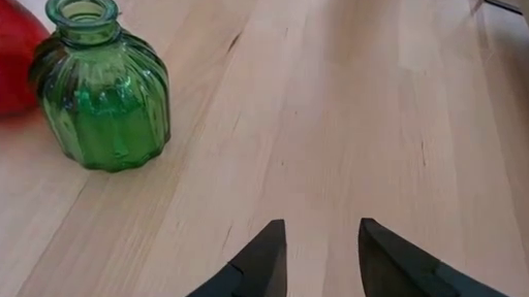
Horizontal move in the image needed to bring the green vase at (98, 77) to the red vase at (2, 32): left.
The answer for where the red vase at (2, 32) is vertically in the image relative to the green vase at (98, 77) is up.
